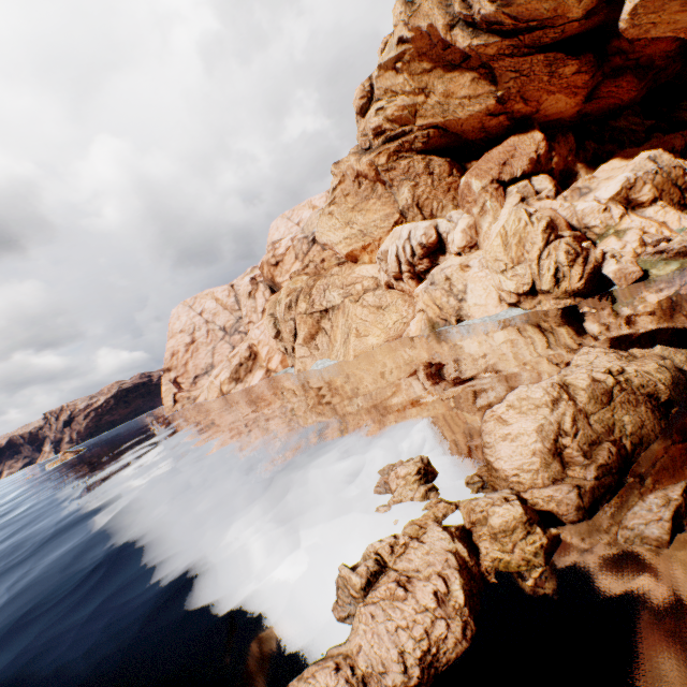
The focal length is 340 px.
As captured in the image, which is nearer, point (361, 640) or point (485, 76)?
point (361, 640)

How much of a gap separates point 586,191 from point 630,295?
51.0ft

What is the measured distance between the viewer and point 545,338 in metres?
21.3

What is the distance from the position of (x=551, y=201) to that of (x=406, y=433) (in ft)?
95.8

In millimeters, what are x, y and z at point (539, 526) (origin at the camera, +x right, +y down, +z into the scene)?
(4402, 4113, 7719)

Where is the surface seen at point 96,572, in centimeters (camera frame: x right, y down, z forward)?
(-1199, 1110, 1664)

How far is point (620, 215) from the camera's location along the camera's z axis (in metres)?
28.8

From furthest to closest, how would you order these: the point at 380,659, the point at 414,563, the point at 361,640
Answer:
1. the point at 414,563
2. the point at 361,640
3. the point at 380,659

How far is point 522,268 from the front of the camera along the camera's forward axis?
90.7 ft

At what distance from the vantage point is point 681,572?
20.5 feet

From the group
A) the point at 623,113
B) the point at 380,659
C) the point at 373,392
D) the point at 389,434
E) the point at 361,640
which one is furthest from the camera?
the point at 623,113

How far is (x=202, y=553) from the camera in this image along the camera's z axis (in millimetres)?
14094

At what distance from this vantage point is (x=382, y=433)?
17953 millimetres

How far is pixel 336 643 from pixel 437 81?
4698cm

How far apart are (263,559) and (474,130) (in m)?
47.5

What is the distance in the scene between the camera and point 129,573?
1516cm

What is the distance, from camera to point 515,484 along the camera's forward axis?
916 centimetres

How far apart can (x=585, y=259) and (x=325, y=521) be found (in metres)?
25.5

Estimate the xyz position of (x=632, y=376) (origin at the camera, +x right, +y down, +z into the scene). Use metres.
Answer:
(8.51, 0.96, 10.11)

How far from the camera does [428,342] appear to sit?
3484 centimetres

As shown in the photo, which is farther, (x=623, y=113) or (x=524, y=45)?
(x=623, y=113)

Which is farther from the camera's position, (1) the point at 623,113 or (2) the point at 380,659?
(1) the point at 623,113

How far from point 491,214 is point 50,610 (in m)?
41.8
